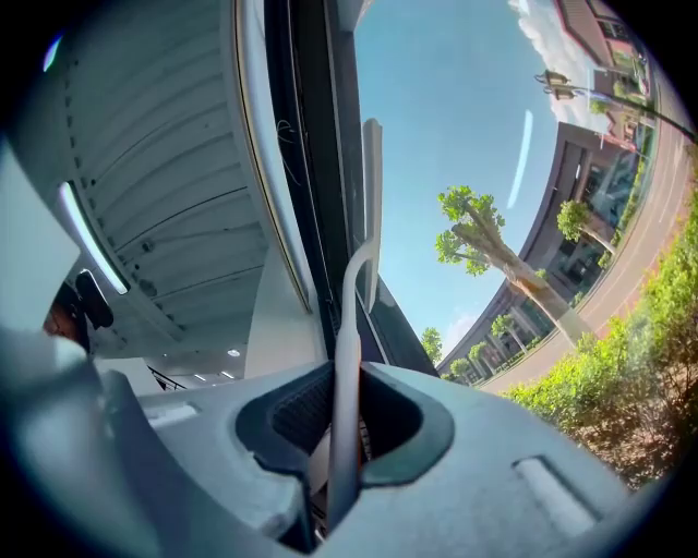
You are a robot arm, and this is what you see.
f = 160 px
1. What depth would a depth sensor at the camera report for the spot at (328, 402)? (Unit: centimeters)
8.9 cm
2. Need the farther of the grey shaft at (347, 359) and the spot at (244, 262) from the camera.
the spot at (244, 262)
3. How far does the grey shaft at (347, 359) sit from the spot at (275, 270)? (Unit: centimeters)
64.2 cm
4. quick q: the spot at (281, 386) farther from cam than the spot at (257, 279)?
nope
5. Need to know the nearer one: the spot at (275, 270) or the spot at (254, 328).
the spot at (254, 328)
6. Tell me how far into the scene the spot at (286, 261) sits, measured from the camera. (Unit: centimeters)
32.5 cm
7. dist the spot at (281, 386) to the spot at (257, 279)? (Unit: centimeters)
165.9 cm
